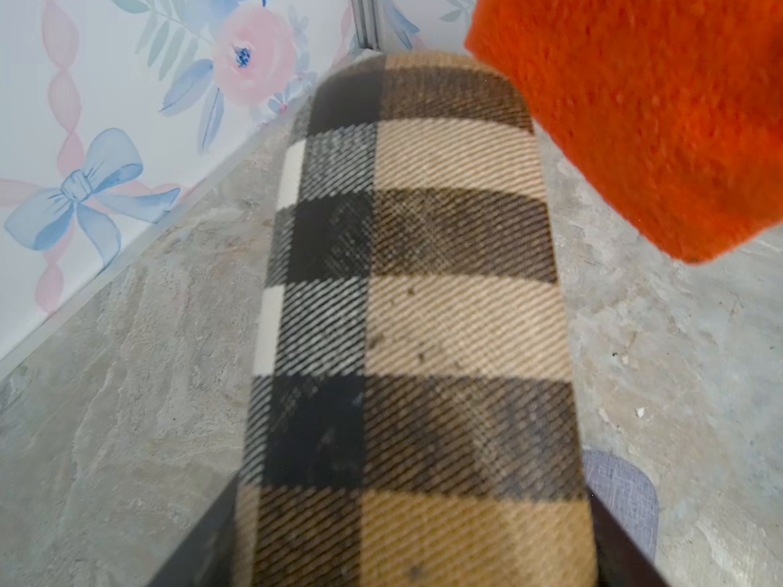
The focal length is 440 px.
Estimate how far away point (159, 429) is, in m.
0.373
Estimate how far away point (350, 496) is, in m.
0.067
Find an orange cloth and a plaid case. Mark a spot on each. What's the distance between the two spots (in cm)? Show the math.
Orange cloth: at (678, 23), depth ≈ 10.0 cm
Plaid case: at (411, 494), depth ≈ 6.6 cm
Offset across the image ≈ 10.3 cm
Depth offset = 10.0 - 6.6 = 3.4 cm
Total distance = √(offset across the image² + depth offset²) = √(10.3² + 3.4²) = 10.8 cm
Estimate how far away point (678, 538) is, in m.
0.305
